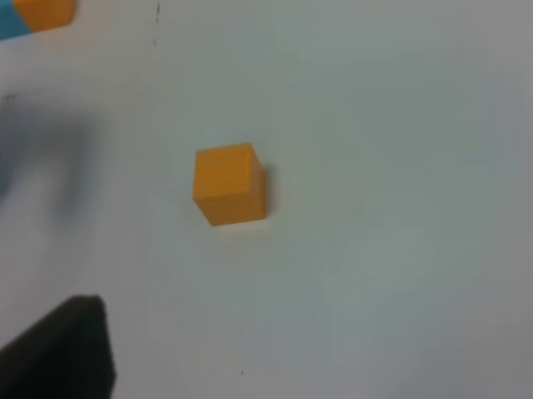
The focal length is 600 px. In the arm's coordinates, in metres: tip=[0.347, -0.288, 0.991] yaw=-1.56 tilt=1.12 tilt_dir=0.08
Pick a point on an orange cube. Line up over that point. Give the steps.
Orange cube: at (230, 177)
Spot straight below the gripper: below the image
Offset right in the image ≈ -0.056 m
Offset up in the image ≈ 0.167 m
Image right, in the arm's axes = (cos(yaw), sin(yaw)) = (cos(-1.56), sin(-1.56)) = (0.011, -1.000)
Image up, in the arm's axes = (-sin(yaw), cos(yaw)) = (1.000, 0.011)
Move = offset right · image right + offset up · image up = -0.056 · (0.011, -1.000) + 0.167 · (1.000, 0.011) = (0.166, 0.058) m
Target = tip + move = (0.347, -0.288) + (0.166, 0.058) = (0.513, -0.230) m
Length of the move = √(0.166² + 0.058²) = 0.176 m
Lined up before the move (within 0.02 m)? 0.176 ≥ 0.02, so no
